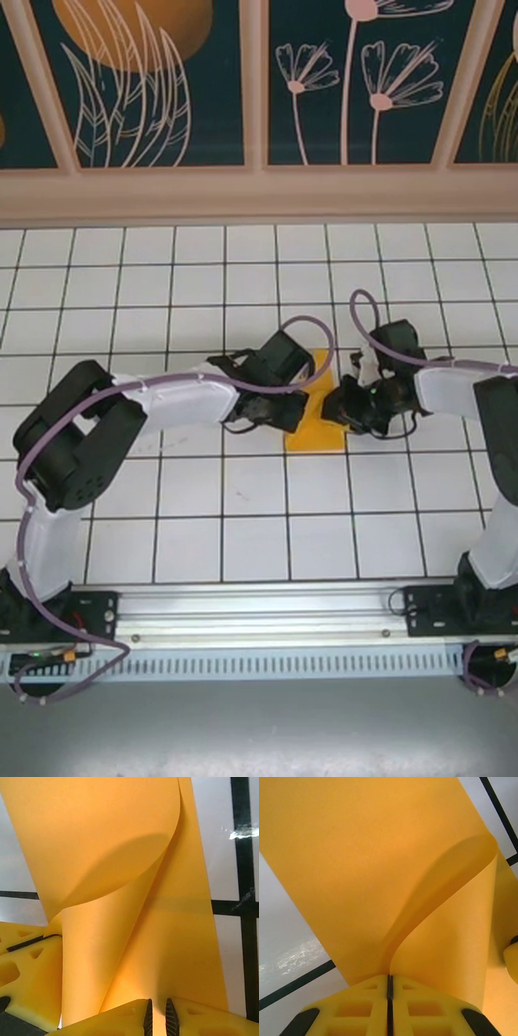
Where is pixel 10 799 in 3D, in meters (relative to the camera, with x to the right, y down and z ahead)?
(-0.054, -0.049, 0.125)

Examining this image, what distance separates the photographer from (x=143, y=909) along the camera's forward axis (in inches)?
3.30

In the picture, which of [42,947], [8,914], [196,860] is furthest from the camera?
[8,914]

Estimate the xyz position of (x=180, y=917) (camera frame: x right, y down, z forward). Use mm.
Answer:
(15, 3, 75)

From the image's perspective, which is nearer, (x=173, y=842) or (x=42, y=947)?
(x=173, y=842)

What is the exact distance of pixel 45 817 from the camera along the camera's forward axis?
0.357ft

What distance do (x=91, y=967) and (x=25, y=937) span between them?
42 millimetres

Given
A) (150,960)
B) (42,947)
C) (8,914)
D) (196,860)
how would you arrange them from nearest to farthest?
(196,860) → (150,960) → (42,947) → (8,914)

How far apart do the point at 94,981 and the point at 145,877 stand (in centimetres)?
4.7

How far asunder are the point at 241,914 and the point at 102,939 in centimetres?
4.5

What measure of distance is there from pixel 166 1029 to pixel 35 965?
0.057 m

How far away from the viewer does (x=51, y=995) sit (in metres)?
0.110

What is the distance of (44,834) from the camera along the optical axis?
4.50 inches

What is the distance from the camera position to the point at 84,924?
8.6cm

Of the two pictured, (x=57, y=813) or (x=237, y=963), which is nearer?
(x=237, y=963)

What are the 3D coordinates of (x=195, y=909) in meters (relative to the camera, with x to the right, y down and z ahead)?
(0.018, 0.001, 0.070)

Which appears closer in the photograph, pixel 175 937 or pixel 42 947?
pixel 175 937

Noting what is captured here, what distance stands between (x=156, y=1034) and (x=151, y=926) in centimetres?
4.9

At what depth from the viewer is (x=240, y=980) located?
0.218ft

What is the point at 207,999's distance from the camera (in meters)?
0.077

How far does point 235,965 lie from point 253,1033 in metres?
0.017

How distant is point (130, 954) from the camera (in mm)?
96

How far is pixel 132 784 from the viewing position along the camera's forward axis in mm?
72
